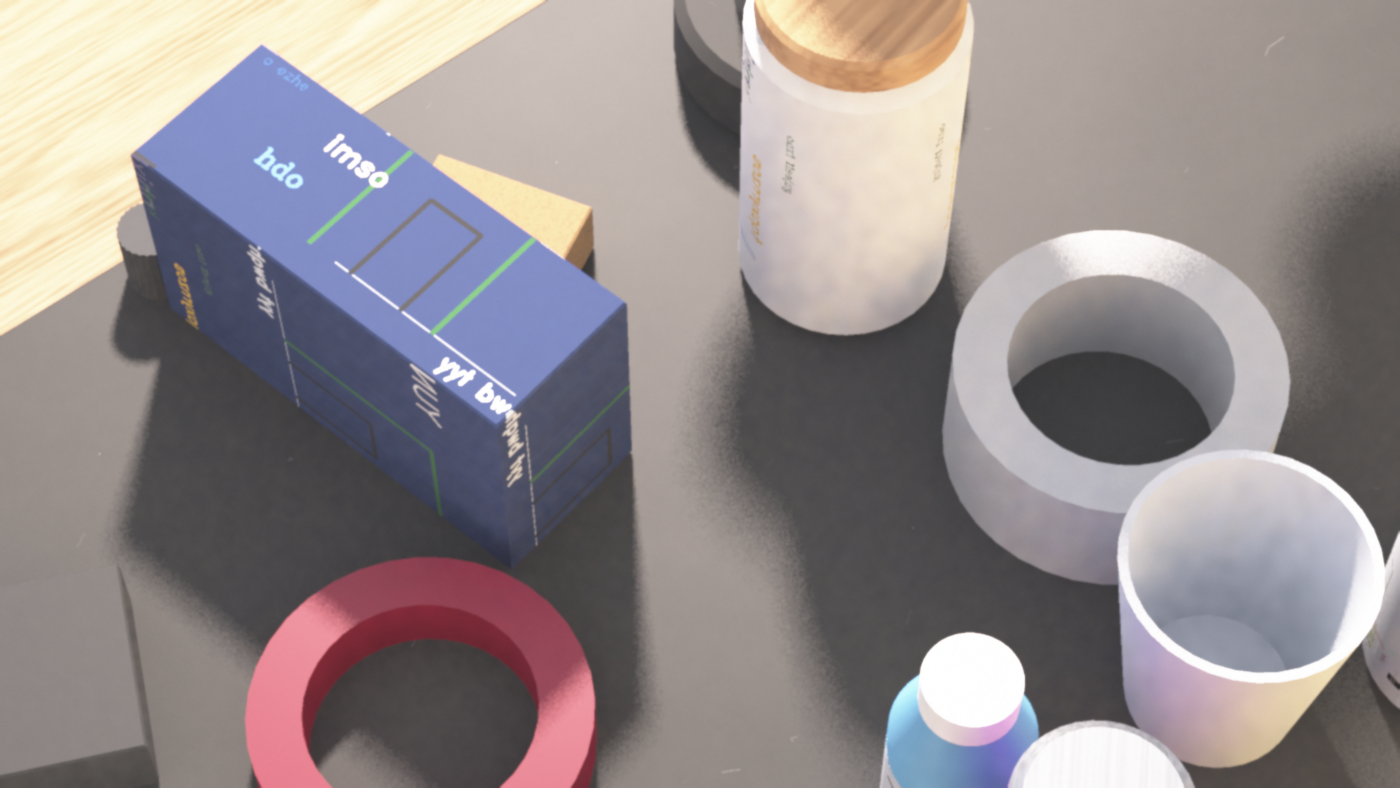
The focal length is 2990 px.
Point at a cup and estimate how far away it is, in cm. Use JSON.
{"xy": [1239, 600], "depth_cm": 98.9}
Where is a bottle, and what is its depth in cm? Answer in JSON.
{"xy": [960, 719], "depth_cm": 85.8}
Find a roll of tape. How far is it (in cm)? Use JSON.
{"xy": [1108, 313], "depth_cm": 103.8}
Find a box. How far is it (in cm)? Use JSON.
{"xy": [389, 303], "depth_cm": 95.8}
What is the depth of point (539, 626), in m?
0.973
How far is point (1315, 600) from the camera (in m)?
0.959
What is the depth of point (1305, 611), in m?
0.967
